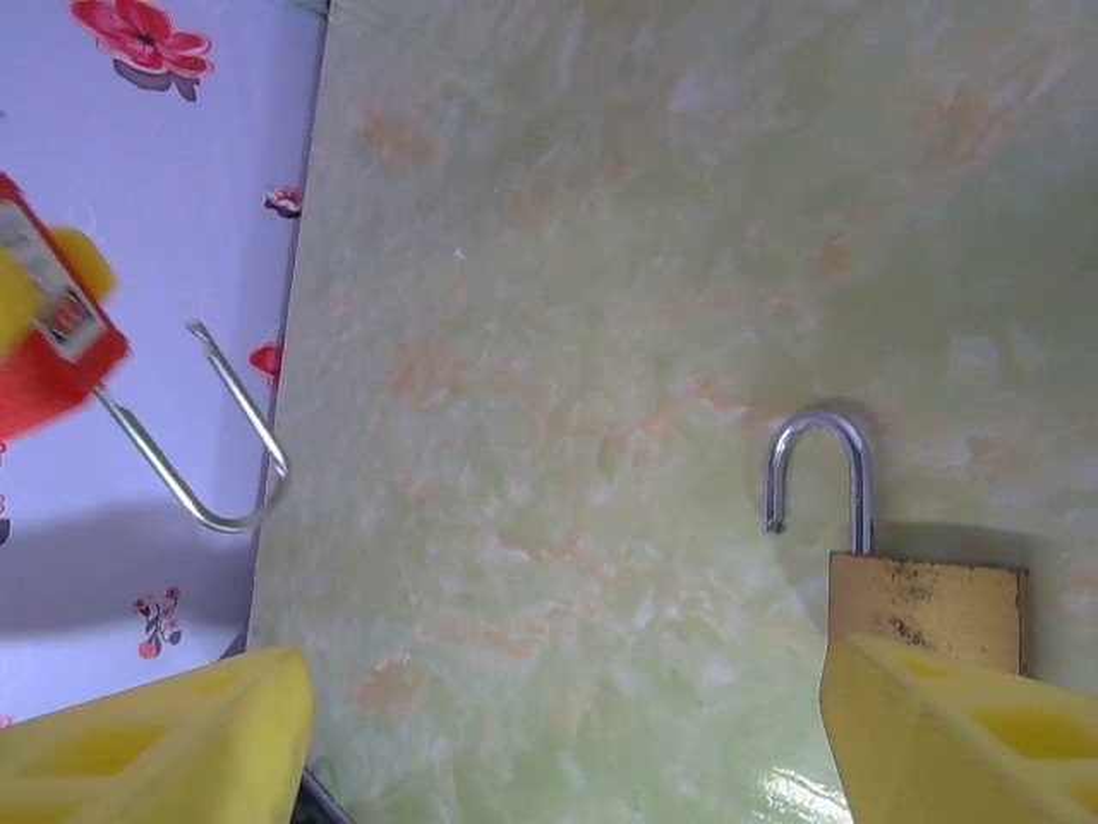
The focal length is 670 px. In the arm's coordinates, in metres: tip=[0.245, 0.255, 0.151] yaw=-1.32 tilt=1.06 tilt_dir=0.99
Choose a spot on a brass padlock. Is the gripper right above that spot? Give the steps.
Brass padlock: at (958, 610)
Going straight down, the gripper lands at: (932, 630)
Gap right in the image ~ 0.007 m
Gap up in the image ~ 0.006 m
Image right, in the arm's axes = (cos(yaw), sin(yaw)) = (cos(-1.32), sin(-1.32)) = (0.248, -0.969)
Image up, in the arm's axes = (-sin(yaw), cos(yaw)) = (0.969, 0.248)
Move = gap right * image right + gap up * image up = 0.007 * (0.248, -0.969) + 0.006 * (0.969, 0.248) = (0.008, -0.005) m
New position = tip + move = (0.245, 0.255) + (0.008, -0.005) = (0.253, 0.250) m
Distance to move = sqrt(0.008**2 + (-0.005)**2) = 0.009 m
Lined up (within 0.02 m)? 0.009 < 0.02, so yes
